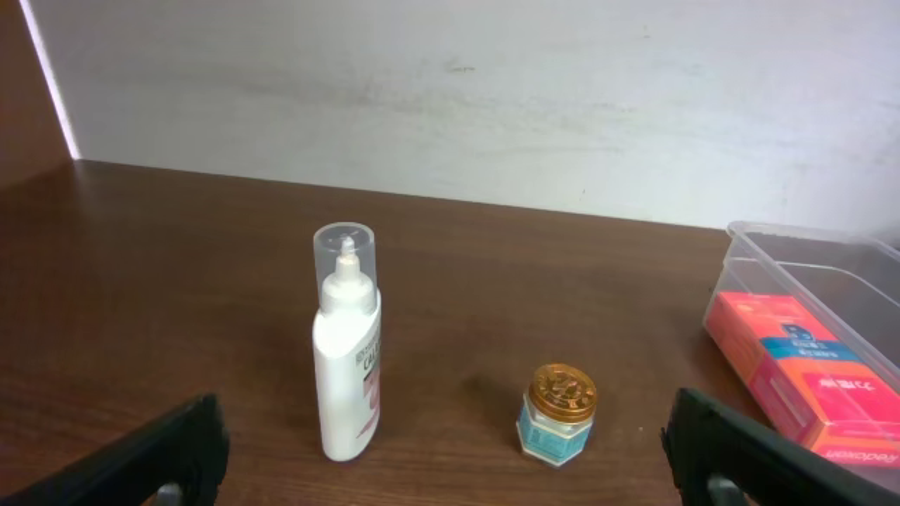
### If this photo were flipped vertically, top to bottom, would the small gold-lidded jar at (554, 422) be on the left or right side of the white bottle at (348, 316)?
Right

### What sign is the orange box at (823, 395)'s horizontal offset from centre if leftward counts as positive, negative or positive?
Negative

### Say the container at (830, 318) is blown leftward. Does it drift toward the edge or the middle of the image?
The middle

